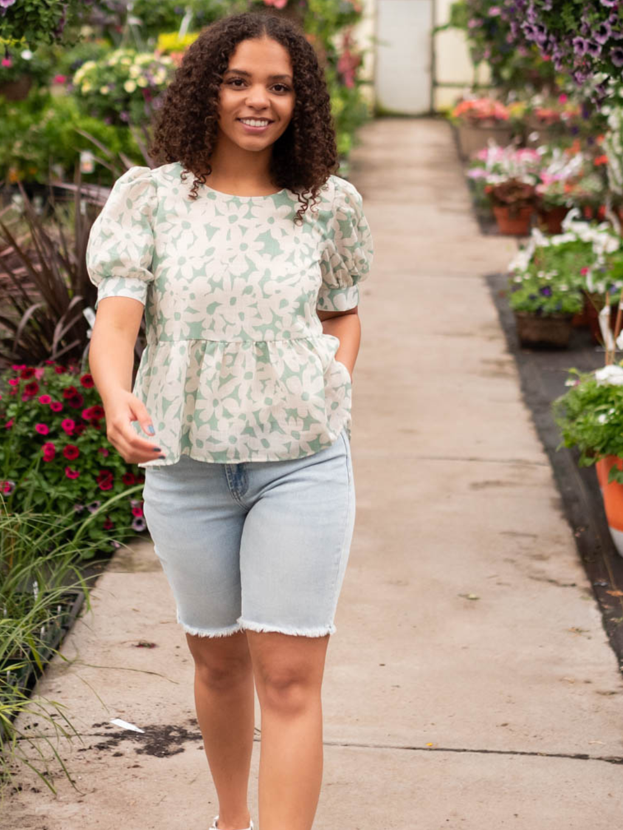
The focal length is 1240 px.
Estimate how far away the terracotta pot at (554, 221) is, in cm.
942.2
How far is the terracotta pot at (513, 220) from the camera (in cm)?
986.7
